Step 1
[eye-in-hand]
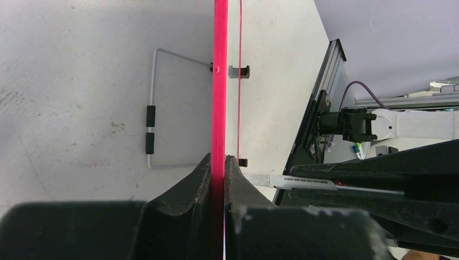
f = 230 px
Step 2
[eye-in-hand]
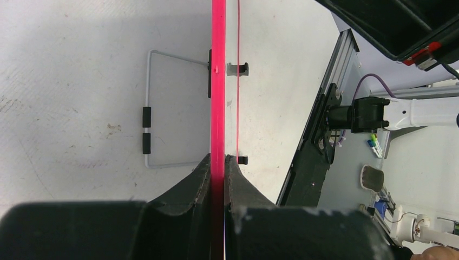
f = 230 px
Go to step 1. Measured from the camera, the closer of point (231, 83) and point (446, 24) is point (231, 83).
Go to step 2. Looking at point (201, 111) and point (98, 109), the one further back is point (201, 111).
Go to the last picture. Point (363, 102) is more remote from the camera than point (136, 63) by 23.2 centimetres.
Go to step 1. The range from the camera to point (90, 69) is 24.4 centimetres.
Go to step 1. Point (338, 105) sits 77.8 centimetres from the camera.
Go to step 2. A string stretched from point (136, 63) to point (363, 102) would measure 48.1 centimetres.
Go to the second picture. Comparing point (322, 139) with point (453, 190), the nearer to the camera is point (322, 139).
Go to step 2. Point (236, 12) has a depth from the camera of 40.6 centimetres.
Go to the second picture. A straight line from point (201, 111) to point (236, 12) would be 19.2 centimetres long.
